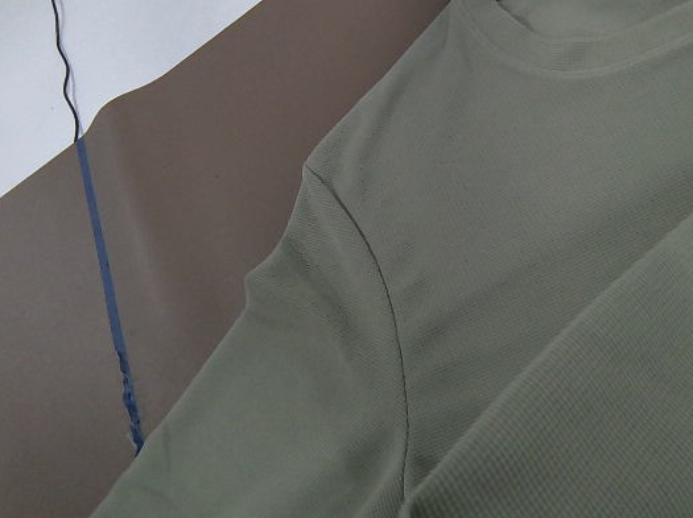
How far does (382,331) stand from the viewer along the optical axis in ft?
1.182

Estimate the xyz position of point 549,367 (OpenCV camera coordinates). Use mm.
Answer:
(62, 33, 186)

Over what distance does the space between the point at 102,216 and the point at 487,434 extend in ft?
1.344

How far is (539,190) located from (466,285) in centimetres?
6.6

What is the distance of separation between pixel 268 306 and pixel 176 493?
0.136 meters

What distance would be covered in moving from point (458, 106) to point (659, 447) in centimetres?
23.5

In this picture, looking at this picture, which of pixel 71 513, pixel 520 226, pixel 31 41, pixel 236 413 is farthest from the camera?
pixel 31 41

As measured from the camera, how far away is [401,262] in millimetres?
363

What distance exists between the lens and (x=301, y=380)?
14.96 inches

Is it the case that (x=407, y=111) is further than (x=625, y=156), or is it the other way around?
(x=407, y=111)

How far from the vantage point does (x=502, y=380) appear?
322 mm

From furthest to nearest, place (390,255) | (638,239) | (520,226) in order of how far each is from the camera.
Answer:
1. (390,255)
2. (520,226)
3. (638,239)

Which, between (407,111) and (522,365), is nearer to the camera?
(522,365)

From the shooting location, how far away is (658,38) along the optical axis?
0.322 m

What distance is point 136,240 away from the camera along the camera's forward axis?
0.472 m

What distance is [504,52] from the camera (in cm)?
36.2

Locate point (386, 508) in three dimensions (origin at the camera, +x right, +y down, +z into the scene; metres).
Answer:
(0.022, 0.136, 0.338)

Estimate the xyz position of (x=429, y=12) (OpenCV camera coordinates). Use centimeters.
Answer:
(5.4, -16.1, 39.4)

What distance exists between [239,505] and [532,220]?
0.246m

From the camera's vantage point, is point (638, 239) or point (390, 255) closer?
point (638, 239)

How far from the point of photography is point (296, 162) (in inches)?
16.45

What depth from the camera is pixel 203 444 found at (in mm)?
404

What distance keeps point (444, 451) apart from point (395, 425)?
0.031 m
